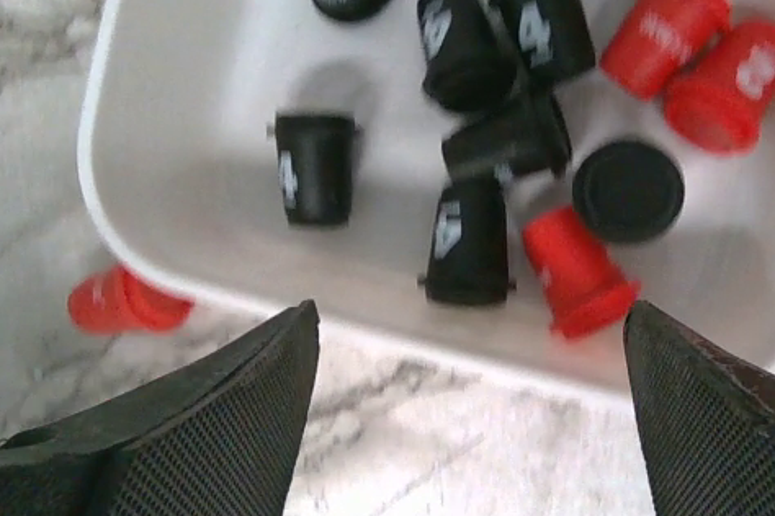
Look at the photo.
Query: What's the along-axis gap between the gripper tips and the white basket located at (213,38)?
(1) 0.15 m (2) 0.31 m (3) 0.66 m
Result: (1) 0.15 m
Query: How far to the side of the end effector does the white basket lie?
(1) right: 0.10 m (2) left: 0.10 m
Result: (2) left: 0.10 m
